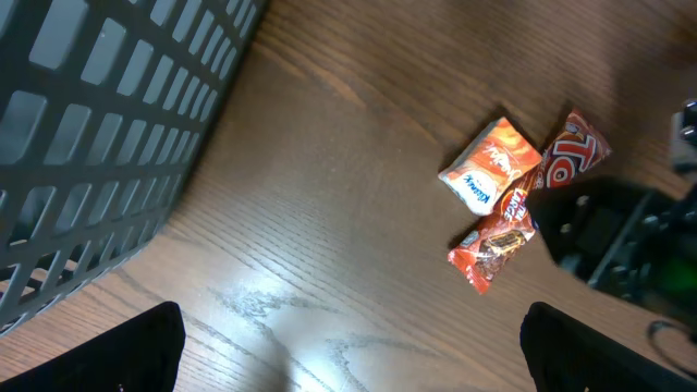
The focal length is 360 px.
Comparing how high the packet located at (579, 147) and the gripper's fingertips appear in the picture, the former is higher.
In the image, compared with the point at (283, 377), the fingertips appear higher.
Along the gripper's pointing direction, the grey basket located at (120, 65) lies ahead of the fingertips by 89 mm.
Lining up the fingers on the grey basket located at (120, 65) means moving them 98 mm left and 56 mm up.
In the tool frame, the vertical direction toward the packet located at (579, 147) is down.
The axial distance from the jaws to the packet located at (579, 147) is 219 mm.
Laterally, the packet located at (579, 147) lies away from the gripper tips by 197 mm right.
